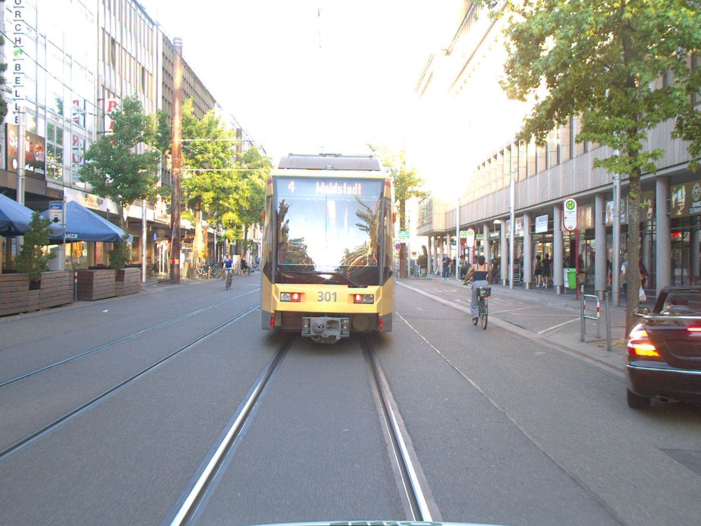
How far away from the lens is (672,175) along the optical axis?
840 inches

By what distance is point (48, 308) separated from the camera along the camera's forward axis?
65.8 feet

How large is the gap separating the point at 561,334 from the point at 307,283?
697 cm

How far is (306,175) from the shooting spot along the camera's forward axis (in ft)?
38.9

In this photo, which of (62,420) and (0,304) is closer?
(62,420)

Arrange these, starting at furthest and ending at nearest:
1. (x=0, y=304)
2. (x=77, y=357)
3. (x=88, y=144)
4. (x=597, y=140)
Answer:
(x=88, y=144)
(x=0, y=304)
(x=597, y=140)
(x=77, y=357)

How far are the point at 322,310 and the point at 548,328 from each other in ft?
25.9

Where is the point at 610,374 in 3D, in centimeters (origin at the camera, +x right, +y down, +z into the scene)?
(382, 157, 1043)

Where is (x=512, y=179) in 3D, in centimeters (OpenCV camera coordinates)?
(876, -429, 3813)

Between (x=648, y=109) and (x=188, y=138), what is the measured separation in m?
33.4

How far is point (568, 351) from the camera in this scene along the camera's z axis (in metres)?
13.0

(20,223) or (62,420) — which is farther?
(20,223)

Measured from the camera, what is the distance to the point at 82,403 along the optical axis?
7.63m

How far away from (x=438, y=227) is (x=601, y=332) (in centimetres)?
4664

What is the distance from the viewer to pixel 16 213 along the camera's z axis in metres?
19.3

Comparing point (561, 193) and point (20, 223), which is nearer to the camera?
point (20, 223)

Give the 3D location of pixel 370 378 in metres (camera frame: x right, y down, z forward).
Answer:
(0.25, 1.41, 9.08)

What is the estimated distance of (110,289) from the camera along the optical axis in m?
25.6

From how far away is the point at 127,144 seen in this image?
101 ft

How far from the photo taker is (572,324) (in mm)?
17361

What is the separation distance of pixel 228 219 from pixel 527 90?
4630cm

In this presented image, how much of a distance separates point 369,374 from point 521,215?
3309cm

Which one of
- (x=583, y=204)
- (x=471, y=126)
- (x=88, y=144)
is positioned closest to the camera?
(x=583, y=204)
